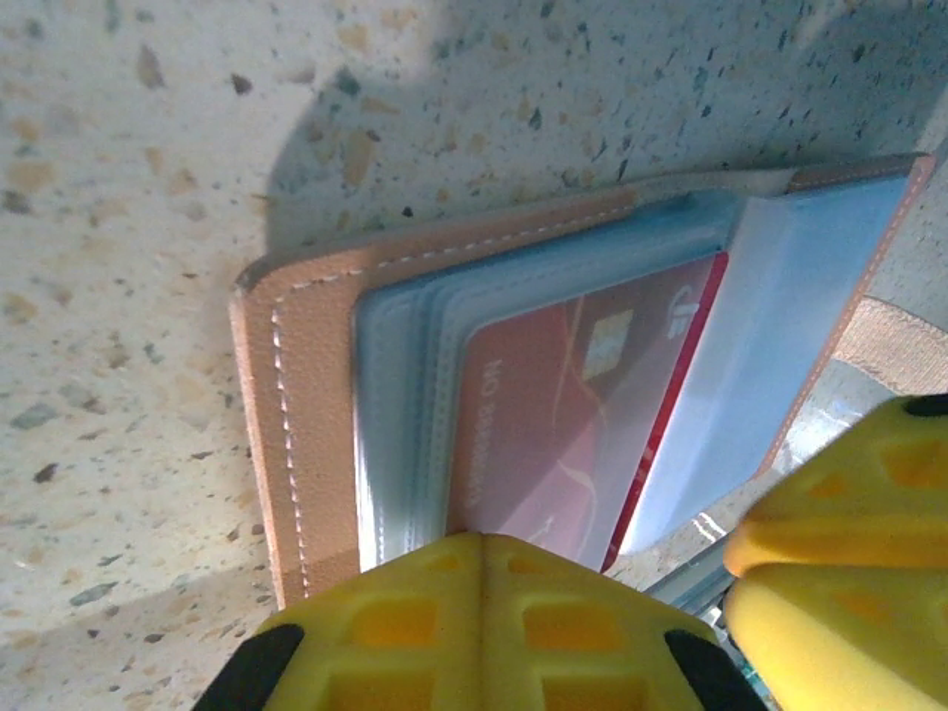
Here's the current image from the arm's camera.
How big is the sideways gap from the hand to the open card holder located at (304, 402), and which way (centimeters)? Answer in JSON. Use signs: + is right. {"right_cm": -2.1}
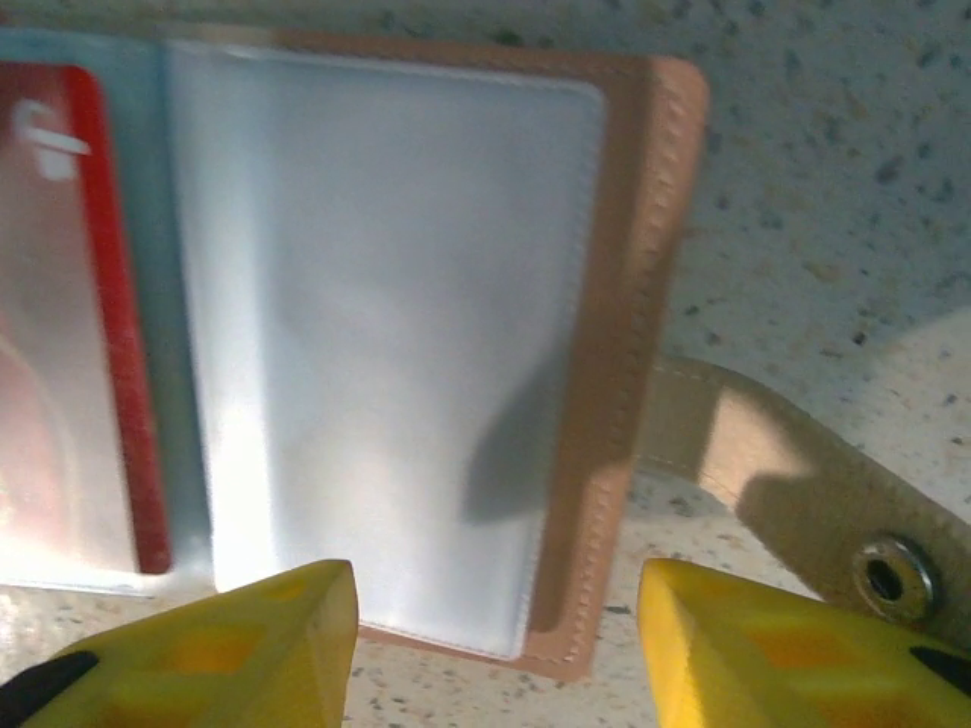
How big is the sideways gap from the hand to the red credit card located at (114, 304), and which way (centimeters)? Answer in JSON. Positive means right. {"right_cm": -5.8}
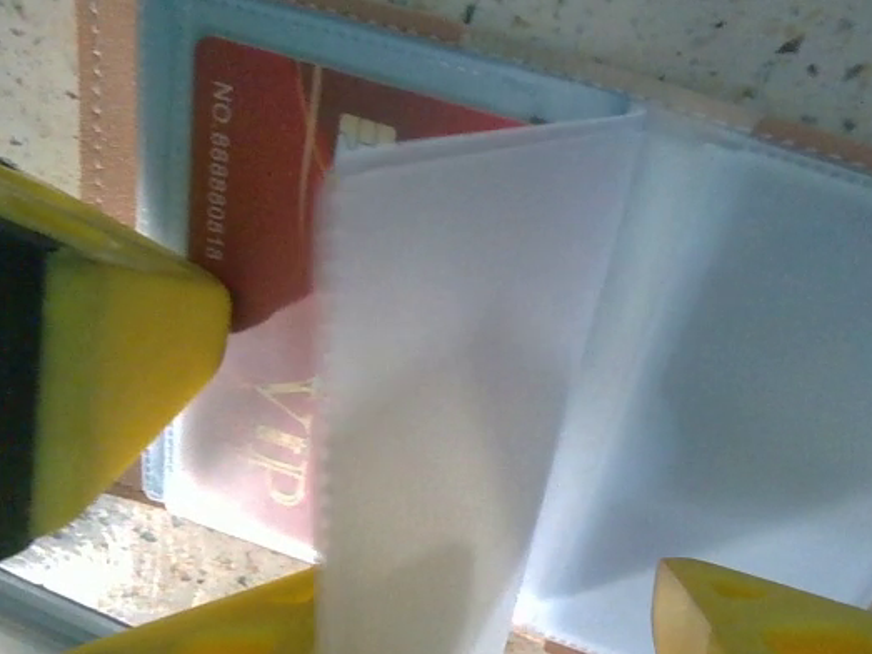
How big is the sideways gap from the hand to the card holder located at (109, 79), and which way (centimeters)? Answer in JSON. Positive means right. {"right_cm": -6.7}
